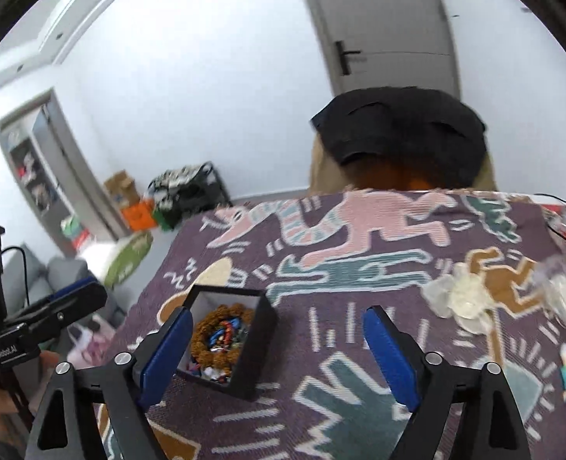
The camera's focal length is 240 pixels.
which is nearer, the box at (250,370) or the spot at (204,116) The box at (250,370).
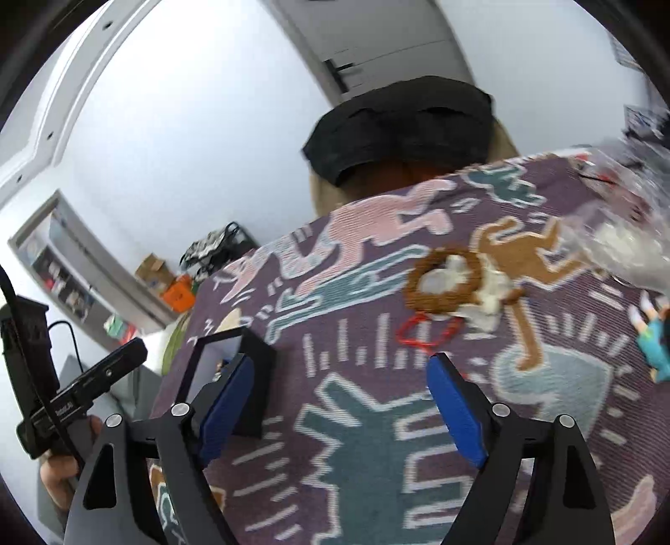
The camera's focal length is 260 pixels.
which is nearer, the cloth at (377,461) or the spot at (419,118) The cloth at (377,461).
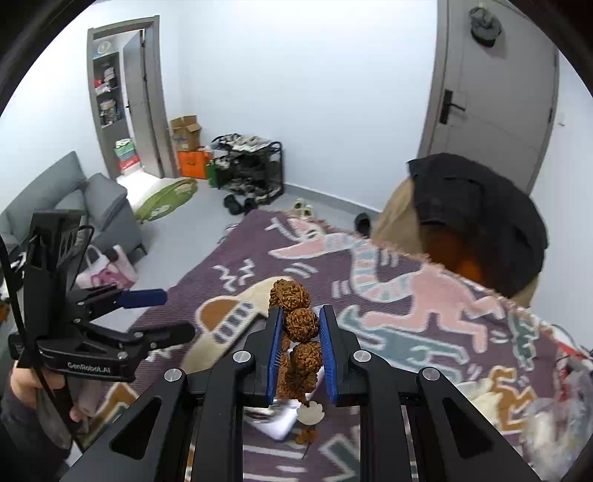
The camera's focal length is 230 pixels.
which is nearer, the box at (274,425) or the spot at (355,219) The box at (274,425).
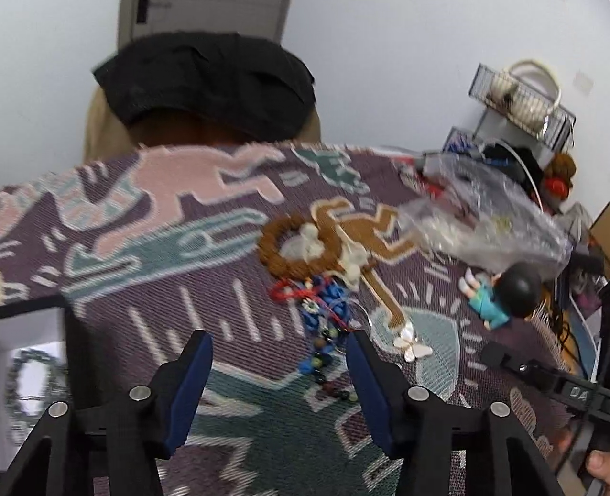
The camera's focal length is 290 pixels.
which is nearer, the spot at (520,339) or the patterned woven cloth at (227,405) The patterned woven cloth at (227,405).
